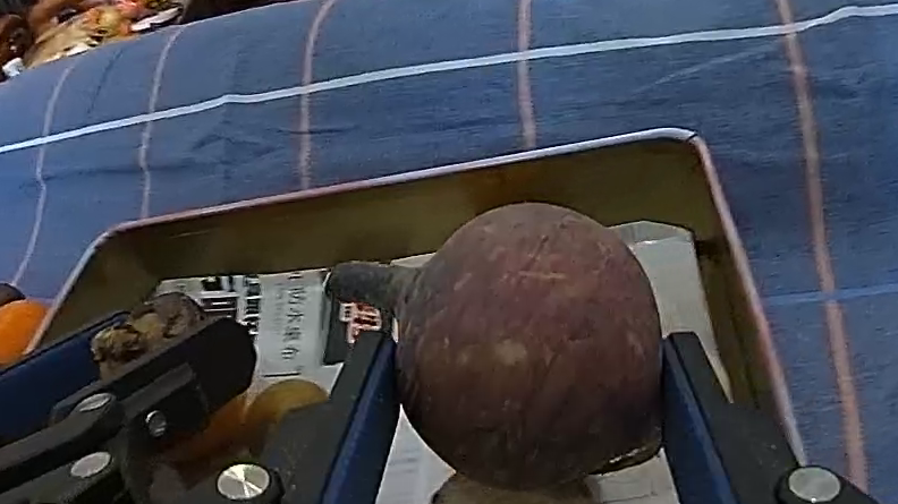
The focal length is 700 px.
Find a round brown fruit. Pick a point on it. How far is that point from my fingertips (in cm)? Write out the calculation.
Where the fingertips would meet: pixel (526, 361), depth: about 12.9 cm
Round brown fruit: pixel (527, 326), depth: about 9.7 cm
Ahead = object depth - fingertip depth = 9.7 - 12.9 = -3.2 cm
Right of the fingertips: about 0.0 cm
Down from the fingertips: about -1.4 cm
Distance = sqrt(ahead^2 + right^2 + down^2) = sqrt((-3.2)^2 + 0.0^2 + (-1.4)^2) = 3.5 cm
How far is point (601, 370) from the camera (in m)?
0.097
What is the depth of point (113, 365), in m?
0.139
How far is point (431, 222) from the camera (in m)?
0.212
